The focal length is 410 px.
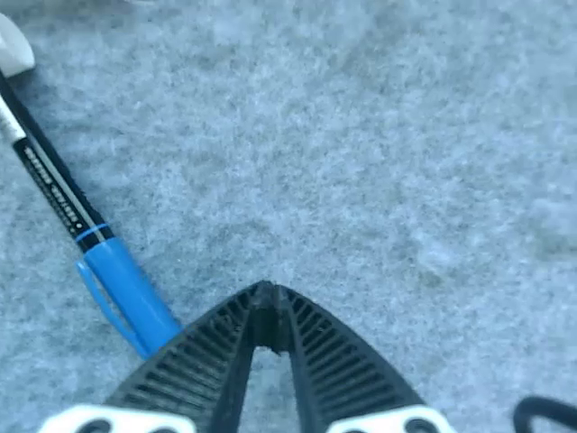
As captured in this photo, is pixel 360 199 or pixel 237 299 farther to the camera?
pixel 360 199

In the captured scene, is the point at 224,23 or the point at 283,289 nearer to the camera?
the point at 283,289

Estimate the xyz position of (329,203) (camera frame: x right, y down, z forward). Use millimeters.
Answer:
(10, -4, 136)

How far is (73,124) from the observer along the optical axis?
14.4 cm

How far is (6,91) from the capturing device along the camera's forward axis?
0.430 ft

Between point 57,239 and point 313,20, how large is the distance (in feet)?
0.38

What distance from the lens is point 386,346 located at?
0.424ft

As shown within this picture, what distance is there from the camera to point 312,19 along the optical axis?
0.473 ft

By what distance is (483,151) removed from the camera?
0.14 metres

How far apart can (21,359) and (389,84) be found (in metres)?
0.15

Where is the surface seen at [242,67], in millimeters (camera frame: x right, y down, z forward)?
(-20, -52, 143)

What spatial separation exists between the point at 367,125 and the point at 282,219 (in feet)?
0.14

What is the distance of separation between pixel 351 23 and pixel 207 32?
0.167 feet

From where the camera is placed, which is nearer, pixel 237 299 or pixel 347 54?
pixel 237 299

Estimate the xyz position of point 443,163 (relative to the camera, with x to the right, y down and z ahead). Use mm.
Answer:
(48, -17, 135)

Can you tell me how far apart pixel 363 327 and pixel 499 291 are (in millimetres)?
44

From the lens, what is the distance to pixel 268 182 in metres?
0.14

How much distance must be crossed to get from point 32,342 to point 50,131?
0.07 metres

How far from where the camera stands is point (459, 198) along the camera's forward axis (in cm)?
13.4

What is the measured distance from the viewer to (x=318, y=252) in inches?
5.27

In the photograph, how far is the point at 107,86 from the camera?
0.14 meters
